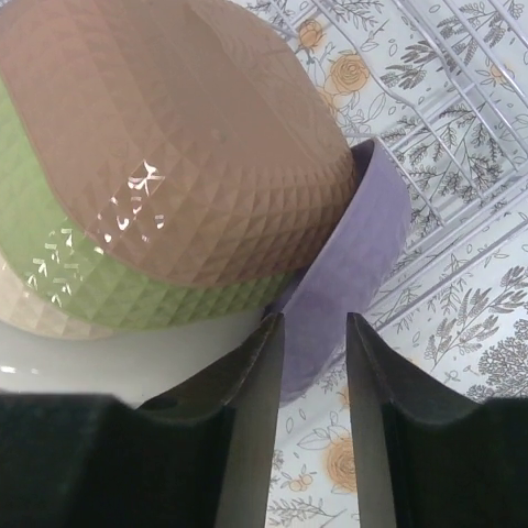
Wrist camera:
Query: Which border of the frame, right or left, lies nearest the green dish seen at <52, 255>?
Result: Left
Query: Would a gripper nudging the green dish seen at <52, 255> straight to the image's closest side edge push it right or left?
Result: Left
